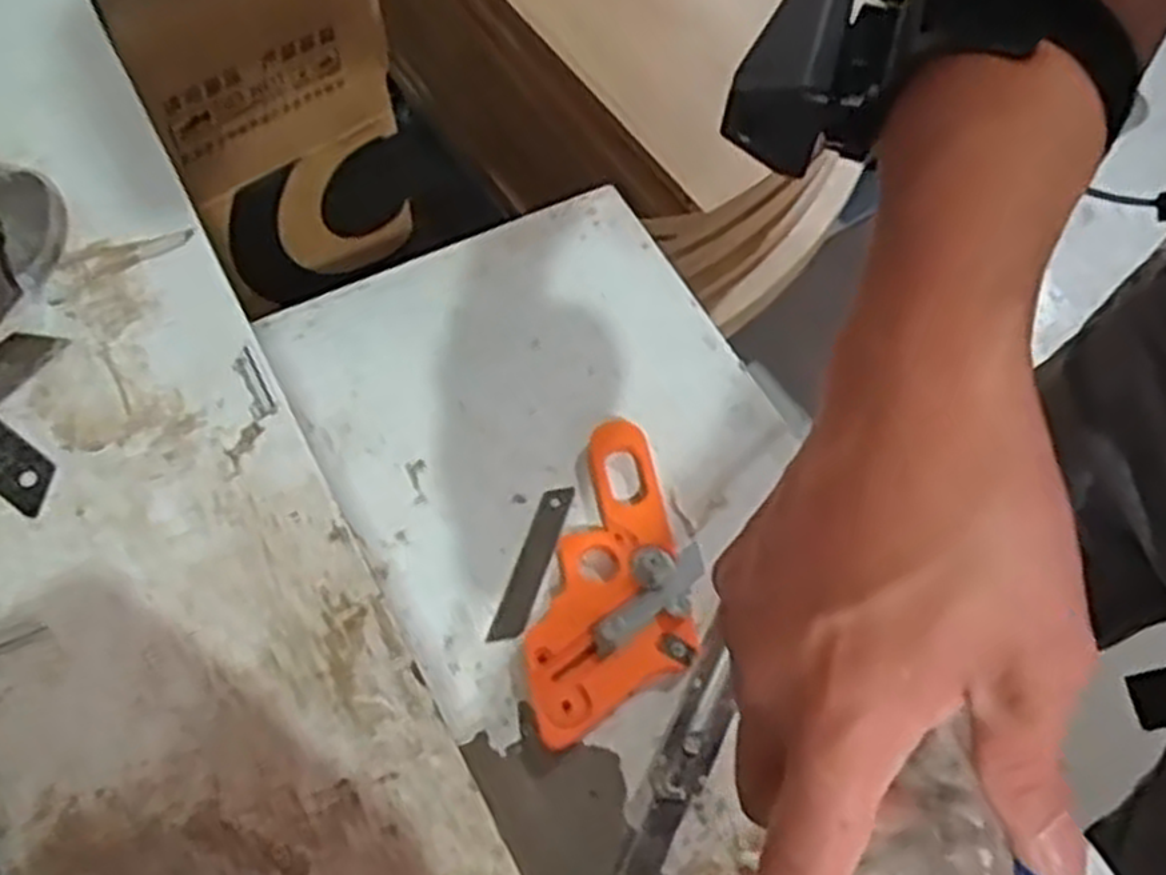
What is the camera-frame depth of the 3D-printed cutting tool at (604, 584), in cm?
57.8
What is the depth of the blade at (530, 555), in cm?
59.2
